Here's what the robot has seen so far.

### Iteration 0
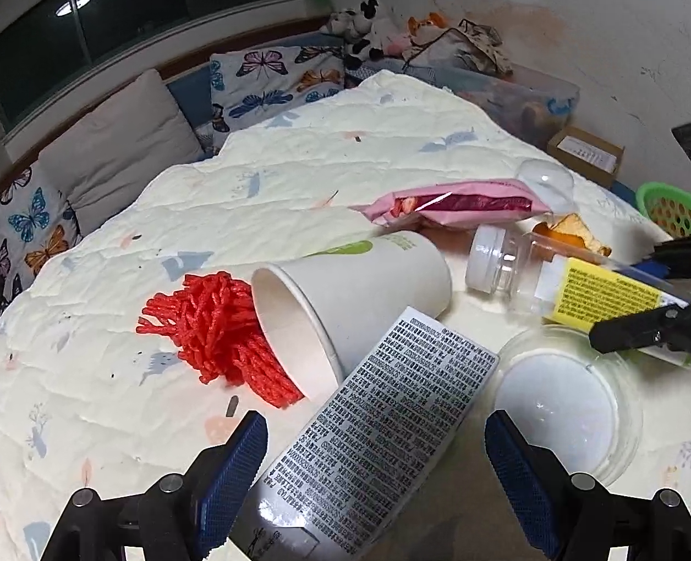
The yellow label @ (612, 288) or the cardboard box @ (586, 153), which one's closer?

the yellow label

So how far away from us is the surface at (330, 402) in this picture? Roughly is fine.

10 cm

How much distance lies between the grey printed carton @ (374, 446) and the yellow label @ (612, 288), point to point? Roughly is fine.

14 cm


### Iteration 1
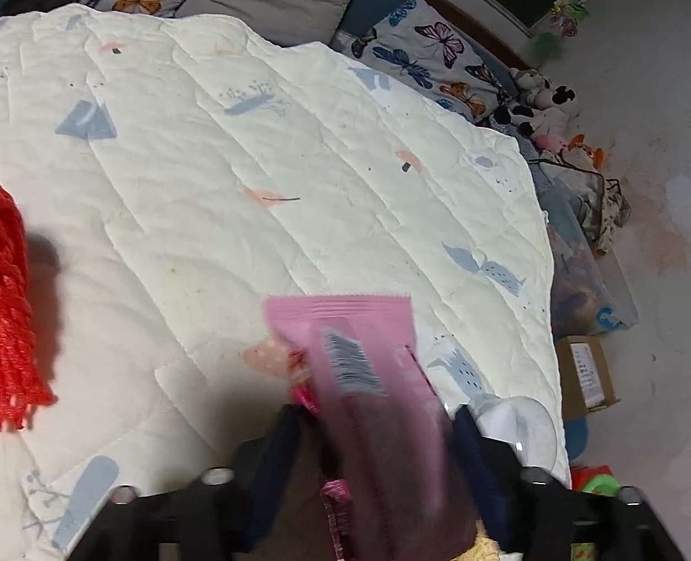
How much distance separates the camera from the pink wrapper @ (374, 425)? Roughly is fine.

10 cm

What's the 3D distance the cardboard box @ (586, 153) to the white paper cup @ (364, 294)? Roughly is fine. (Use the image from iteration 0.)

107 cm

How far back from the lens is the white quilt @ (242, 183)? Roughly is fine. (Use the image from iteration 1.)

18 cm

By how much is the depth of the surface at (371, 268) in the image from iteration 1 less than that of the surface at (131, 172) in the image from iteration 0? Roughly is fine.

89 cm

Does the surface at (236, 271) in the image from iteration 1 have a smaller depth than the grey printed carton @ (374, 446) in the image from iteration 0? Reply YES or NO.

NO

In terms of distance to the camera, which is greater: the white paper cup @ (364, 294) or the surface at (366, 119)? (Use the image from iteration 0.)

the surface at (366, 119)

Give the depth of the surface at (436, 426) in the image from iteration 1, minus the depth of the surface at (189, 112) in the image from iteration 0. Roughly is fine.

-111 cm

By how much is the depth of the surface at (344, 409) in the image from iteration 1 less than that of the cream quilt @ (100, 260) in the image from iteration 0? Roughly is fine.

21 cm

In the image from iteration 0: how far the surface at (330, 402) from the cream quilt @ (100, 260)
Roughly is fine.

35 cm

